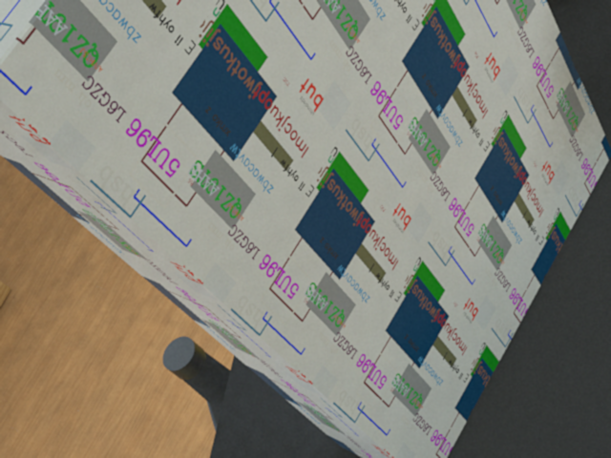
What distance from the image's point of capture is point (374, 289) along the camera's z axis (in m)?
0.404

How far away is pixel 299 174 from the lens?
0.356 metres

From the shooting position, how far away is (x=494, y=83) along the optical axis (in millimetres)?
431

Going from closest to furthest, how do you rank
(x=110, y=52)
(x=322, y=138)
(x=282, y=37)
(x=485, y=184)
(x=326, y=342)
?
(x=110, y=52) → (x=282, y=37) → (x=322, y=138) → (x=326, y=342) → (x=485, y=184)

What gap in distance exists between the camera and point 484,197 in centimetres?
44.7

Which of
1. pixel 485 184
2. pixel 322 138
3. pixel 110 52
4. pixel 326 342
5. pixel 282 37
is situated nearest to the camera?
pixel 110 52

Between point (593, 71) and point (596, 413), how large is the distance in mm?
203

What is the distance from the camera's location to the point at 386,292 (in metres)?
0.410

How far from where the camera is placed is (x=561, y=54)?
46.5 centimetres

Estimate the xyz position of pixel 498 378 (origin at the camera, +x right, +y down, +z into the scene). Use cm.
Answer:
(9.2, 7.1, 48.7)

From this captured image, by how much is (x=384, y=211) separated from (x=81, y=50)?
15.4cm

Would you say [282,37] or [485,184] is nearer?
[282,37]

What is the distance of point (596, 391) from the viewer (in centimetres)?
46.0

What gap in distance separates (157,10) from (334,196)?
0.352ft

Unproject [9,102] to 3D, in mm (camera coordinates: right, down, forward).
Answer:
(-78, -33, 268)

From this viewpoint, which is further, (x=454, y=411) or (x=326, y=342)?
(x=454, y=411)

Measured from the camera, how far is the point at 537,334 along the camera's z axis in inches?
19.29

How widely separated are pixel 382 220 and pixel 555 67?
0.128 metres

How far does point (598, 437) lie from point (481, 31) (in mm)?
184

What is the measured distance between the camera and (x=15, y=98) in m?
0.269

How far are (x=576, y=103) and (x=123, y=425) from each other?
5.869 ft

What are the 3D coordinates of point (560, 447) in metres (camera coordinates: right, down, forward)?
(0.113, 0.097, 0.453)

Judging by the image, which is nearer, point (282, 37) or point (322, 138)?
point (282, 37)
